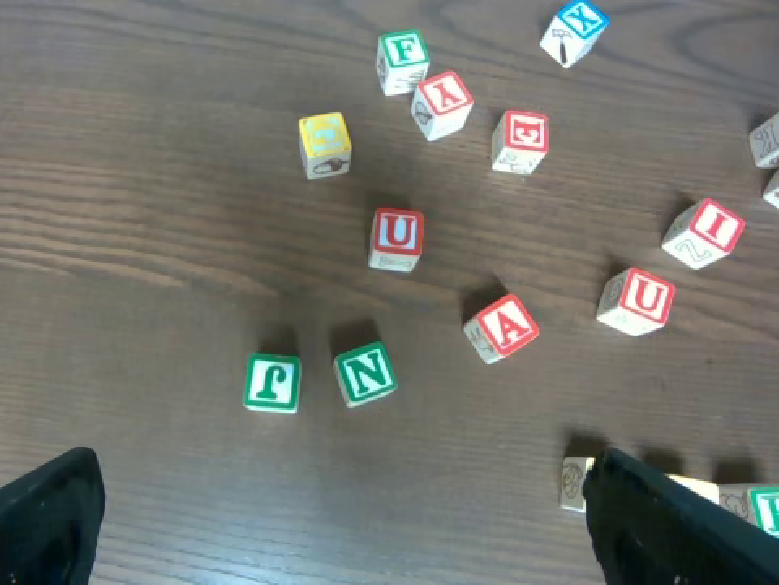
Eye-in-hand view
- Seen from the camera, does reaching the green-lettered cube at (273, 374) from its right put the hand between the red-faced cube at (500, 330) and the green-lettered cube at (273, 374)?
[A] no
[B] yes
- B
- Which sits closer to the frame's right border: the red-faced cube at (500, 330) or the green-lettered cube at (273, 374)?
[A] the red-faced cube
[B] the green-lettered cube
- A
